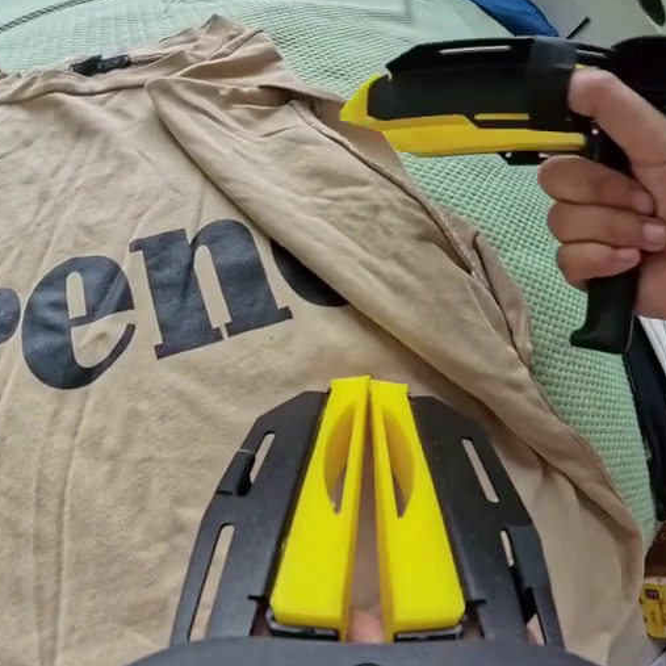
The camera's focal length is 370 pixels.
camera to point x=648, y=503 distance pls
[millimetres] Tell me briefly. The depth of point x=648, y=503 is 223 millimetres.
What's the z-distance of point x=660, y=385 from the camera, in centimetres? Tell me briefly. The range from the camera to point x=660, y=385 is 24.5 centimetres.
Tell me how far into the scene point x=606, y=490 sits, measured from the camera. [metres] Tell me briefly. Measured from the camera, point x=606, y=490 is 0.194 metres away.
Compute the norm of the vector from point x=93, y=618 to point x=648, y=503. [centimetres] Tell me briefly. A straight line from point x=93, y=618 to point x=648, y=503 would be 40.2 centimetres long.
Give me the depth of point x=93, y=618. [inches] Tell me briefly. The range from the camera to point x=93, y=618 is 4.1 inches.
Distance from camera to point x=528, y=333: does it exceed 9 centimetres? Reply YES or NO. YES
